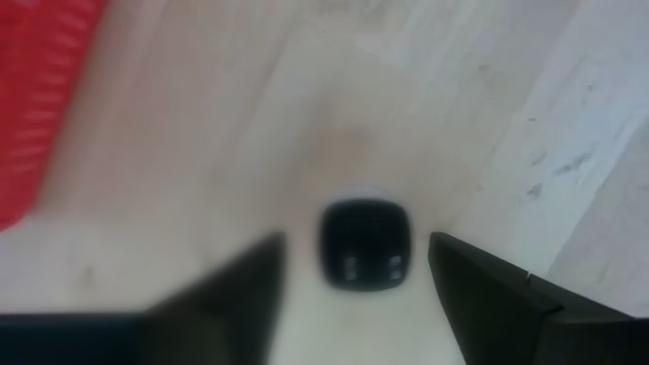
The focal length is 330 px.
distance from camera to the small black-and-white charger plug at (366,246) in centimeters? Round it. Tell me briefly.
The camera sees the small black-and-white charger plug at (366,246) at a depth of 11 centimetres.
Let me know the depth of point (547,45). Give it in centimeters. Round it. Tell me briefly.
The camera is separated from point (547,45) by 12 centimetres.
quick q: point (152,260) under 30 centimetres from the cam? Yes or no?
Yes.
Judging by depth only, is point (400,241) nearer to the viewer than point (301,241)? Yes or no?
Yes.
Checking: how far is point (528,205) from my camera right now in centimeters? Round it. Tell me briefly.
From where the picture was taken, point (528,205) is about 13 centimetres away.
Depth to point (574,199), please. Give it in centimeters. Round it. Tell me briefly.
From where the picture was taken, point (574,199) is about 13 centimetres away.
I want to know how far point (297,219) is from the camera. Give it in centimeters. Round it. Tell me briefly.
Along the camera's viewing axis, point (297,219) is 13 centimetres out.
